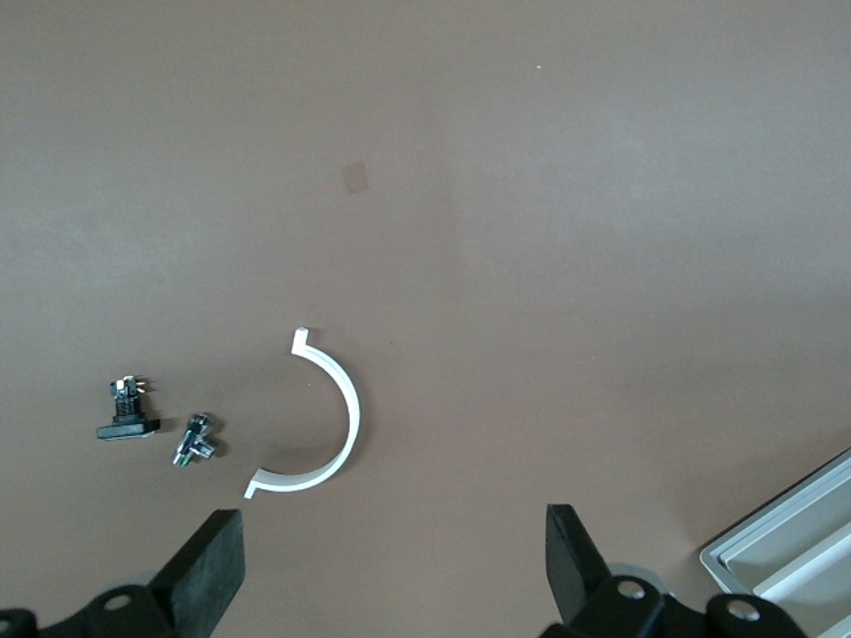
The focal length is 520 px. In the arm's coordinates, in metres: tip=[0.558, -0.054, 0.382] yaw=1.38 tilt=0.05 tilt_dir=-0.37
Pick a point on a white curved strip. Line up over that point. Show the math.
White curved strip: pixel (263, 479)
Spot straight below the gripper: (423, 333)
Error right in the image: about -0.176 m
Error up in the image: about -0.155 m
Image right, in the arm's axes = (cos(yaw), sin(yaw)) = (cos(1.38), sin(1.38)) = (0.190, 0.982)
Image up, in the arm's axes = (-sin(yaw), cos(yaw)) = (-0.982, 0.190)
Move = error right * image right + error up * image up = -0.176 * (0.190, 0.982) + (-0.155) * (-0.982, 0.190) = (0.119, -0.202) m
Target = tip + move = (0.558, -0.054) + (0.119, -0.202) = (0.677, -0.256) m
Distance to move = sqrt(0.119^2 + (-0.202)^2) = 0.234 m
Lined up before the move (within 0.02 m)? 0.234 >= 0.02, so no
